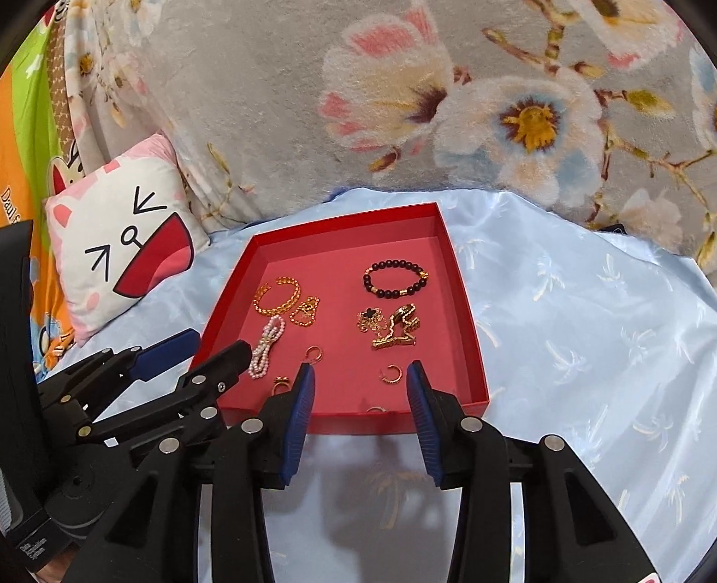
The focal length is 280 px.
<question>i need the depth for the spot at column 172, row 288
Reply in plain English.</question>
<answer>In camera coordinates, the spot at column 172, row 288 has a depth of 41 cm.</answer>
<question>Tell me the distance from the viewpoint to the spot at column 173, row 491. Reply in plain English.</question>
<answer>The spot at column 173, row 491 appears at a camera distance of 5 cm.</answer>
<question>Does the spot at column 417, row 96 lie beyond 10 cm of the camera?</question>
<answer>Yes.</answer>
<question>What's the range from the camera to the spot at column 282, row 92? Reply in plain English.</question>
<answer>The distance from the camera to the spot at column 282, row 92 comes out to 30 cm.</answer>
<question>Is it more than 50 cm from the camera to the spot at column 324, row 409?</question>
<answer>No.</answer>
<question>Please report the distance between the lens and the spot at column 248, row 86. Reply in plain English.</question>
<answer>The spot at column 248, row 86 has a depth from the camera of 30 cm.</answer>
